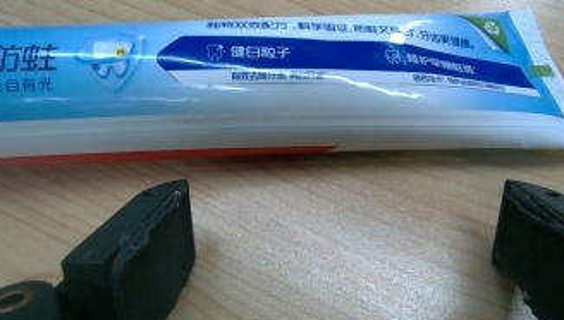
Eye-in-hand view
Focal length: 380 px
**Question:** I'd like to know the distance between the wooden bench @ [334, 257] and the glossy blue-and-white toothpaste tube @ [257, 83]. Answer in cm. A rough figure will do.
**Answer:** 5 cm

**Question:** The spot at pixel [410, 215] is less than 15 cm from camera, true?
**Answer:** Yep

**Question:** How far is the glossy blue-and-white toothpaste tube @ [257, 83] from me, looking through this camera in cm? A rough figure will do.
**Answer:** 10 cm

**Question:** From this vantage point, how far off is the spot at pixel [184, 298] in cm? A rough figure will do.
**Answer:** 10 cm

